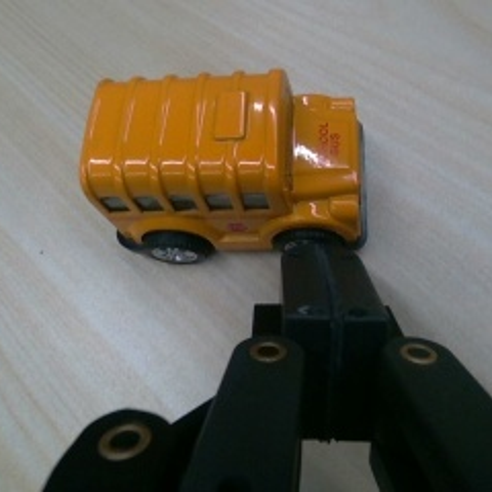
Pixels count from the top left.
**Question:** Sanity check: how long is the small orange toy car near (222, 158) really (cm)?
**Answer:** 5.9 cm

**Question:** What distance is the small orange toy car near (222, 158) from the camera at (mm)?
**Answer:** 91 mm

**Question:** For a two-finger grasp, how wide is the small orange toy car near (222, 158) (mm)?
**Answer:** 41 mm

